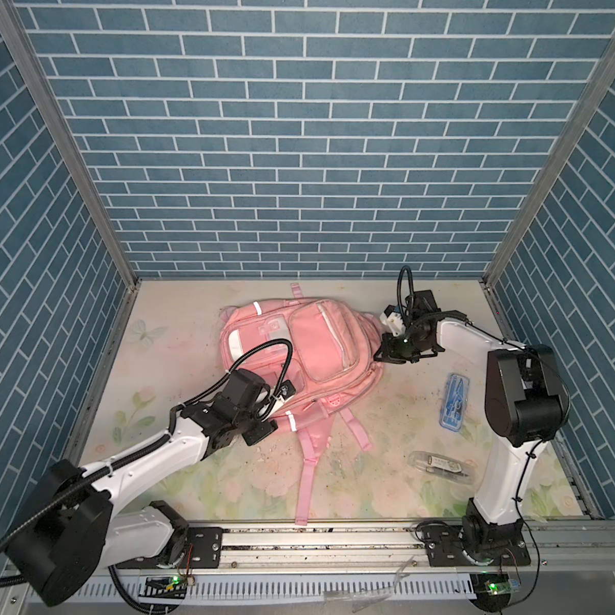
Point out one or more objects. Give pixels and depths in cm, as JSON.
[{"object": "clear plastic pencil case", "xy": [459, 471], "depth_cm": 83.7}]
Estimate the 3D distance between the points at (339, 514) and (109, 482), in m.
0.521
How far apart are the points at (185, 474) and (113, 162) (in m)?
0.785
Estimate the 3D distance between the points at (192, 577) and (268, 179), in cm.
90.7
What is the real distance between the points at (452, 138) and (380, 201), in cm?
22.7
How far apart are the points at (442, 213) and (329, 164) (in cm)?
36.7
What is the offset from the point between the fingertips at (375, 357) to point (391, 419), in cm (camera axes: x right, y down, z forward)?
2.6, 14.7, -5.7
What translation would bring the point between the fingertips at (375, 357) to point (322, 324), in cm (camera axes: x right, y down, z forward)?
-14.0, -8.8, -0.1
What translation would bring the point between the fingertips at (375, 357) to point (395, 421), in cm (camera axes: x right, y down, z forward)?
3.5, 15.0, -6.0
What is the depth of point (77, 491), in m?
0.417
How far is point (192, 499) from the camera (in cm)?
81.6
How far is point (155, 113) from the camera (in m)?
0.866
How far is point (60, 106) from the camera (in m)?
0.855
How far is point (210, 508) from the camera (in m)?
0.807
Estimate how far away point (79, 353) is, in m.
0.988
